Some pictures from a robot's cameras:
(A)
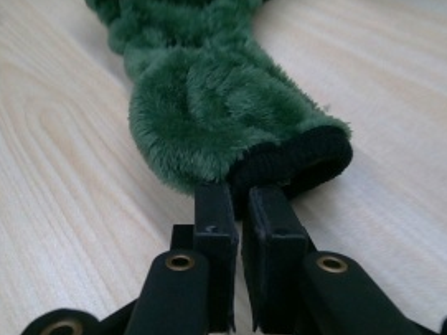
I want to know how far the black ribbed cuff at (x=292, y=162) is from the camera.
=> 0.09 m
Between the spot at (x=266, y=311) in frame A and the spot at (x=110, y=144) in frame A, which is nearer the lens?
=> the spot at (x=266, y=311) in frame A
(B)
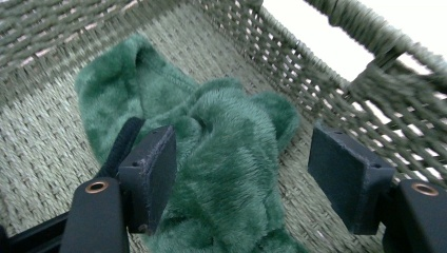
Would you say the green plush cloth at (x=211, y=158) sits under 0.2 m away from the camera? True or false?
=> true
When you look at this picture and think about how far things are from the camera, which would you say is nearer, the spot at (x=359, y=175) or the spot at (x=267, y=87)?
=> the spot at (x=359, y=175)
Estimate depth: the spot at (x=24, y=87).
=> 0.23 m
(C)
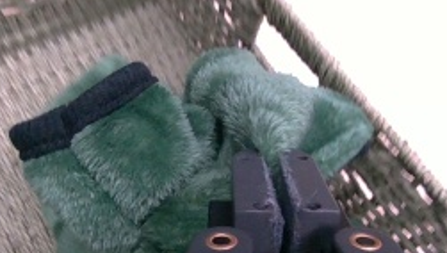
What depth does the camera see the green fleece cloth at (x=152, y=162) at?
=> 0.14 m
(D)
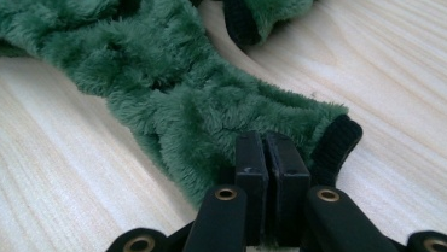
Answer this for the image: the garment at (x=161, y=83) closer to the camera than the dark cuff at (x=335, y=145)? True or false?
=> false
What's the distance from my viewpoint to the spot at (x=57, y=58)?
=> 0.10 m
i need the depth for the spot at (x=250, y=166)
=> 0.08 m
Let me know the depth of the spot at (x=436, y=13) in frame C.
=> 0.38 m
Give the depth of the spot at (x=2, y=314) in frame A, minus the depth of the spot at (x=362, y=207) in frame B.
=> 0.05 m
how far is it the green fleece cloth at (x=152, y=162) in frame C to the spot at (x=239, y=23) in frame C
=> 0.13 m
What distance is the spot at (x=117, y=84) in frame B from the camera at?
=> 0.20 m
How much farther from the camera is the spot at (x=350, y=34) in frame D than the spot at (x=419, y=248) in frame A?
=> 0.03 m
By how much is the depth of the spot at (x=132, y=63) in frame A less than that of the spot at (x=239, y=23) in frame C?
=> 0.08 m
